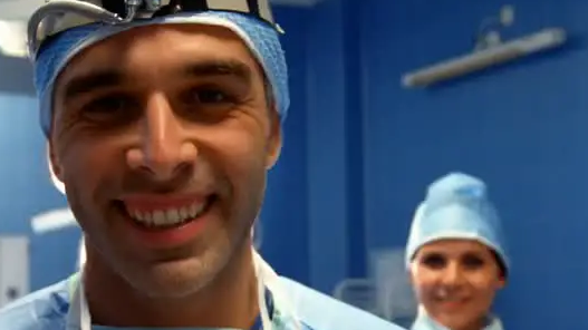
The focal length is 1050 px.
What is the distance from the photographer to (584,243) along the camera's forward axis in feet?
11.8

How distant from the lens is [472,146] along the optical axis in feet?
13.5

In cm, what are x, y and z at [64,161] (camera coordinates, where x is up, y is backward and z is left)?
(0, -94, 21)

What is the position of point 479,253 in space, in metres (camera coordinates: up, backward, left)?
(-0.20, -2.39, -0.41)

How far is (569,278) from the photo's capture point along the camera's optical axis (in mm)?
3652

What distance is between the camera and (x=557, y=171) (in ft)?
12.2

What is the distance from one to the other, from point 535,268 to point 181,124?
3.07 meters

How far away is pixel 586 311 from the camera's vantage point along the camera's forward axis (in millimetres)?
3578

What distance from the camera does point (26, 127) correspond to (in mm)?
4530

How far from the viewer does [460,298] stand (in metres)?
2.34

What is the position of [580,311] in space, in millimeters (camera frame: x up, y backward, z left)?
(-488, -3600, -942)

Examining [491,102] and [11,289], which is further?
[491,102]

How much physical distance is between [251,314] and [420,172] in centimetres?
341

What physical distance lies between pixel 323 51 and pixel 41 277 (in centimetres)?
170

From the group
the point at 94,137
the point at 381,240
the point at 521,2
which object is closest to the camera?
the point at 94,137

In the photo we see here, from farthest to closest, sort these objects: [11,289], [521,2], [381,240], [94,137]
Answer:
[381,240] > [521,2] > [11,289] > [94,137]

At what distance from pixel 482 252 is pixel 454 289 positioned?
12cm

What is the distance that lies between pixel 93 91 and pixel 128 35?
0.20ft

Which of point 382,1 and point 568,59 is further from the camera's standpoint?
point 382,1

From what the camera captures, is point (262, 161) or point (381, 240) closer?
point (262, 161)

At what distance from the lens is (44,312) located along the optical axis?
104 cm

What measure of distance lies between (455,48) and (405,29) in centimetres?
39

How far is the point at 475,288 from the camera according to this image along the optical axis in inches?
92.6
